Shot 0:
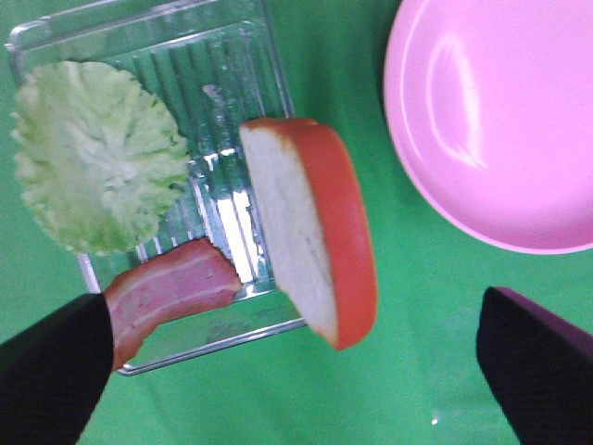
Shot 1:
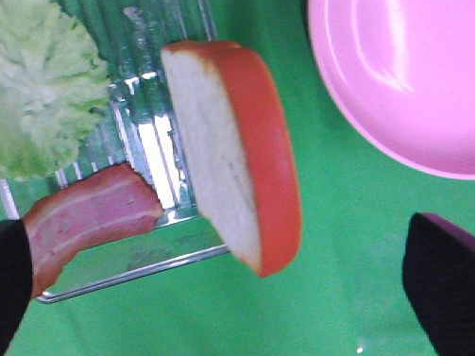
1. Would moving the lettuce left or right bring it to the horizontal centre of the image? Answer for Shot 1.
right
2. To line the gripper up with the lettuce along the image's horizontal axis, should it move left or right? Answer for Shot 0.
left
